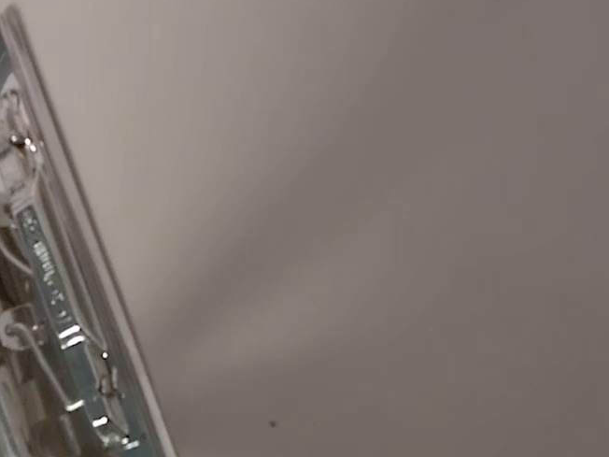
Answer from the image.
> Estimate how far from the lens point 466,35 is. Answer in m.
Approx. 0.101 meters
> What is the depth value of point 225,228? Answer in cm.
Approx. 10.9 centimeters
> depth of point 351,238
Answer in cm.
Approx. 10.4 centimeters
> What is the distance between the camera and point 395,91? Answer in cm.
Approx. 10.3 centimeters
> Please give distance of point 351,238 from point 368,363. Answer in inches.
Approx. 0.7 inches
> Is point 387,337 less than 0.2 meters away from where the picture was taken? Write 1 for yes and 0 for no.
1
